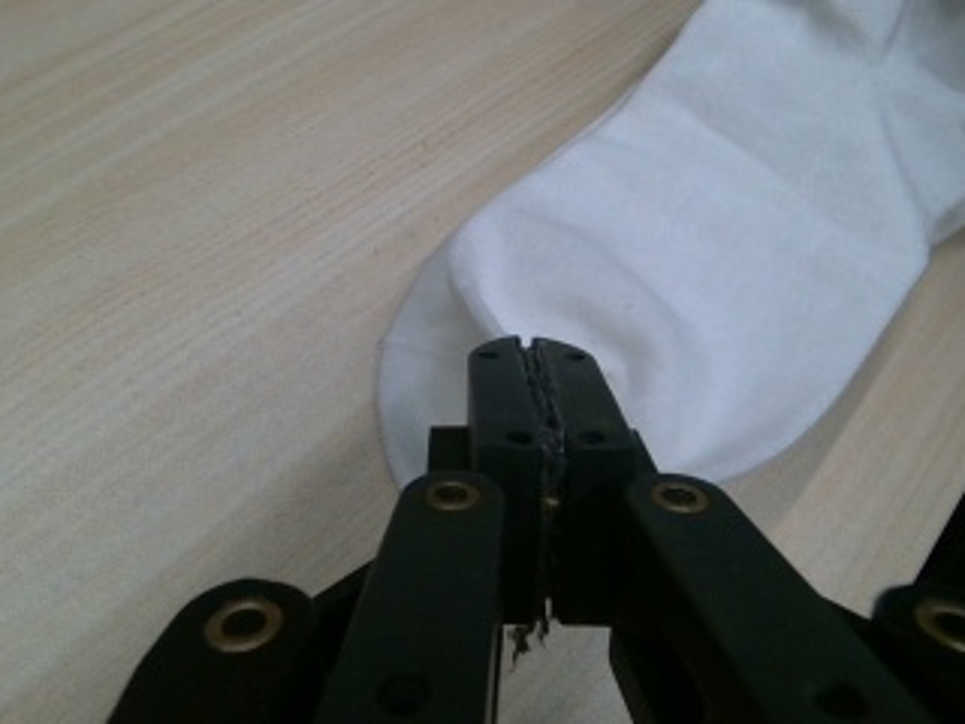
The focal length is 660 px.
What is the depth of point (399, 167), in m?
0.17
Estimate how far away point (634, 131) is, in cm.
16.2
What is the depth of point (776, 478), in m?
0.14
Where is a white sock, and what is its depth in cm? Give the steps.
Pixel: (707, 245)
Opposite edges: (589, 131), (834, 397)
Size in pixels = √((834 − 589)² + (397 − 131)²) = 362 px
True size ≈ 8.4 cm
Distance from the camera = focal length × true size / size in pixels = 660 × 8.4 / 362 = 15.3 cm
